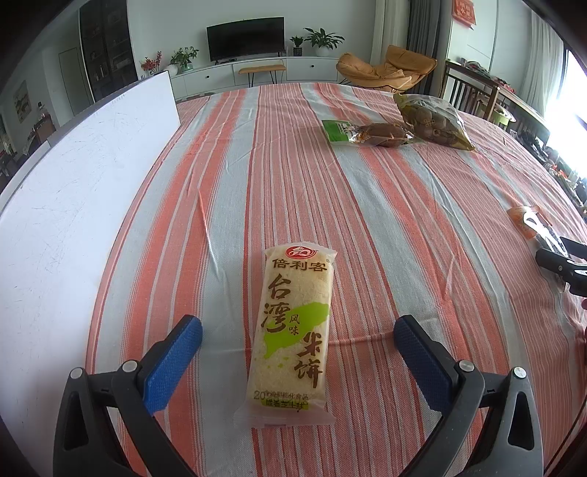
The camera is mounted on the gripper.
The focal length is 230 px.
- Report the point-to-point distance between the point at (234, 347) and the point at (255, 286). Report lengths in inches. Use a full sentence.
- The segment joining the point at (234, 347) and the point at (255, 286) has a length of 1.5 in.
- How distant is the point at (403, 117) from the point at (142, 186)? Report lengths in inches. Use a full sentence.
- Going straight from the point at (142, 186) to the point at (403, 117) covers 13.1 in.
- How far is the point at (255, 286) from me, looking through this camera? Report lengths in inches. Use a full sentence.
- In this image, the depth of the point at (255, 286) is roughly 5.1 in.
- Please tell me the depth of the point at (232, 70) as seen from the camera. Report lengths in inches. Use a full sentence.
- Seen from the camera, the point at (232, 70) lies at a depth of 71.9 in.
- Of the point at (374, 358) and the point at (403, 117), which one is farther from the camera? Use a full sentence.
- Between the point at (403, 117) and the point at (374, 358), the more distant from the lens is the point at (403, 117).
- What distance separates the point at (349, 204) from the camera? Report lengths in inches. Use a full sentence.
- Relative to the camera, the point at (349, 204) sits at a depth of 6.7 in.
